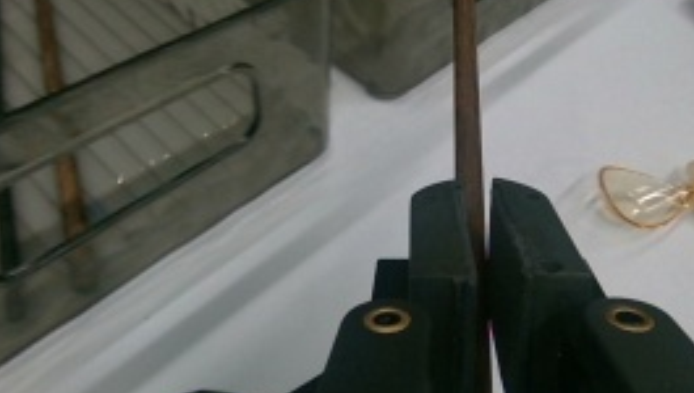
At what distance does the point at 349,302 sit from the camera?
0.617 feet

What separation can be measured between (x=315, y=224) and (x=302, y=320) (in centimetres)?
3.7

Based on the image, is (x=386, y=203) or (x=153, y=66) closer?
(x=153, y=66)

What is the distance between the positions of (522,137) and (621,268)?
68 mm

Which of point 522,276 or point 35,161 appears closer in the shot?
point 522,276

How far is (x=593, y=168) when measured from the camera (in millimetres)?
224

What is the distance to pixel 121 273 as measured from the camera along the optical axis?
0.185 m

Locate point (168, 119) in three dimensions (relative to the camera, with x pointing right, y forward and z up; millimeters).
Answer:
(-68, 231, 30)

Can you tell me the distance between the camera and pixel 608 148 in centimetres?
23.1

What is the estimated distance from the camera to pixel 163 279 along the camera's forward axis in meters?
0.192

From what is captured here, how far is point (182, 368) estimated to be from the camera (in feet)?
0.573

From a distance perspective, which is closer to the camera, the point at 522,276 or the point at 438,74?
the point at 522,276

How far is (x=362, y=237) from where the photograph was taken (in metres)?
0.203

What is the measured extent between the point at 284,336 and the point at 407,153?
0.087 m

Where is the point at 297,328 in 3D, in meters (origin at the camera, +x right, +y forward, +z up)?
(-0.015, 0.182, -0.041)

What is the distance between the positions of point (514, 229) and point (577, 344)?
0.070 ft

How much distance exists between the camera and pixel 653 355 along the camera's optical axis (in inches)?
2.36

